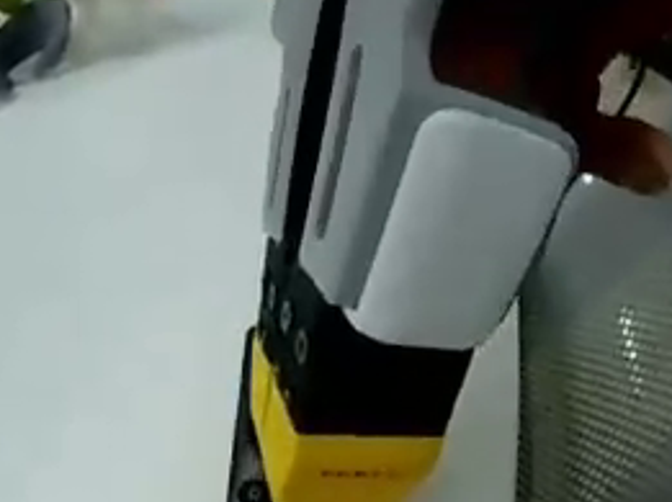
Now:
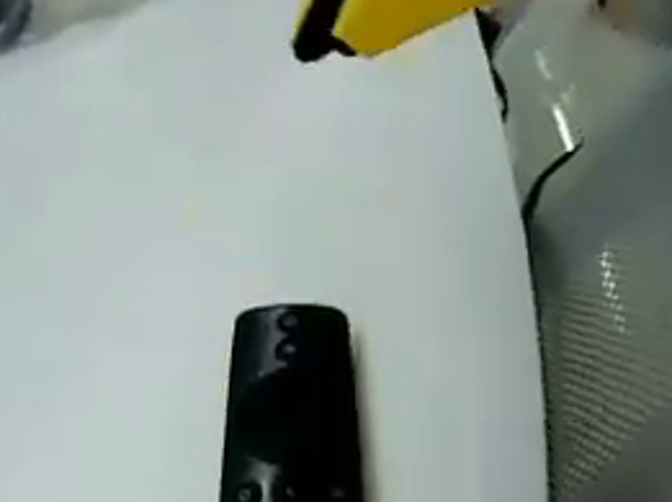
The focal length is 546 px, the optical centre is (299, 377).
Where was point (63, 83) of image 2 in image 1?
[94, 114]
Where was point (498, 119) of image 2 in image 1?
hidden
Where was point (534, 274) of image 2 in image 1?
[533, 315]
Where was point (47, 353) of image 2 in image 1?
[55, 361]
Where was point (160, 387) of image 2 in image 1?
[158, 399]
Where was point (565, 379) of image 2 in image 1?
[555, 416]
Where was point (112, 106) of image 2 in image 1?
[139, 139]
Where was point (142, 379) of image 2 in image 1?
[142, 391]
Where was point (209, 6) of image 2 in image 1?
[241, 49]
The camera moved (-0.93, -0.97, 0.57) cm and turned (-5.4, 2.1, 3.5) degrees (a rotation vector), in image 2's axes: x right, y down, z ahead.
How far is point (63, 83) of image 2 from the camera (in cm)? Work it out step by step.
Same point in image 1: (94, 114)
Lens distortion: too large to triangulate
Estimated depth ≈ 33.0 cm
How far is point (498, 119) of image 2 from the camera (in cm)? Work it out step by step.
Same point in image 1: hidden, so can't triangulate
Estimated depth ≈ 29.7 cm
